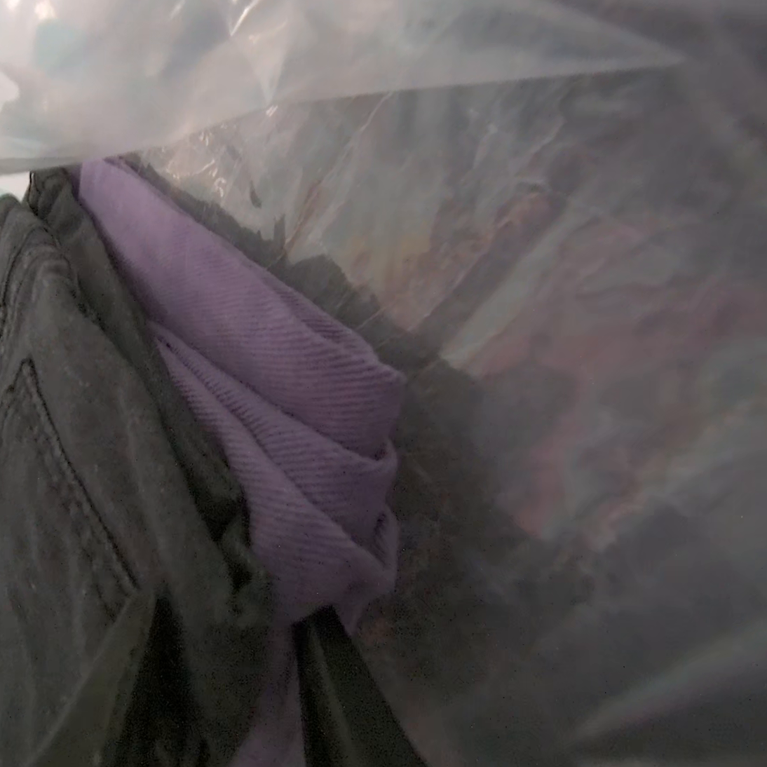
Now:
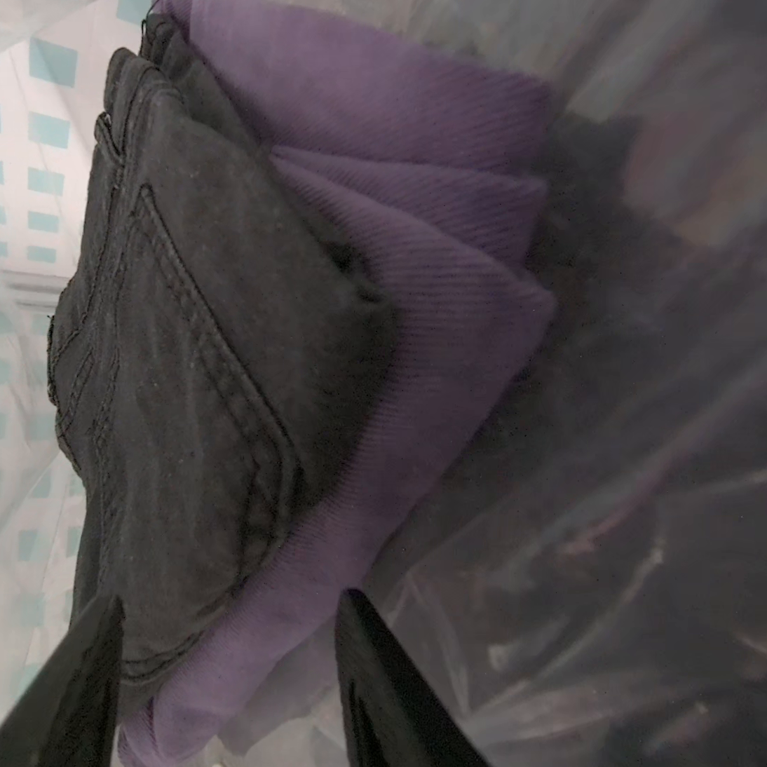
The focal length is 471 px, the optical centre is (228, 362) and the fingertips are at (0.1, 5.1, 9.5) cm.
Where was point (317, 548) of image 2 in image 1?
out of view
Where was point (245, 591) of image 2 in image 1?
out of view
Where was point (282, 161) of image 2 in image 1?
[172, 356]
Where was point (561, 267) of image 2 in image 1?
[427, 518]
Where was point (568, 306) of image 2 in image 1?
[434, 560]
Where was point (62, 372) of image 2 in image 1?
out of view
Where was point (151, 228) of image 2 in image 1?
[32, 413]
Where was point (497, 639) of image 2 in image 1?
out of view
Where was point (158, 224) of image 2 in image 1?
[42, 412]
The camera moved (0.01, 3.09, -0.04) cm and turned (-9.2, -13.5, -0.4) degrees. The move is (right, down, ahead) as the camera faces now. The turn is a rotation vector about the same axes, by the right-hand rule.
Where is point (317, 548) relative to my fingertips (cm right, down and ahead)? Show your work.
Same point in image 1: out of view, so can't triangulate
Estimated depth ≈ 10.4 cm
Right of the camera ≈ 2.0 cm
Down from the camera ≈ 3.8 cm
From the fingertips = (right, down, depth) - fingertips = (2.0, 3.8, 10.4) - (0.1, 5.1, 9.5) = (1.9, -1.3, 0.9) cm
Would closing now pinch that exact spot? maybe
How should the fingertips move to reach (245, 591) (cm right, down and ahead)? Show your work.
Same point in image 1: out of view, so can't triangulate
Estimated depth ≈ 11.9 cm
Right of the camera ≈ 0.4 cm
Down from the camera ≈ 5.4 cm
From the fingertips = (right, down, depth) - fingertips = (0.4, 5.4, 11.9) - (0.1, 5.1, 9.5) = (0.3, 0.3, 2.4) cm
Would closing now pinch that exact spot? no
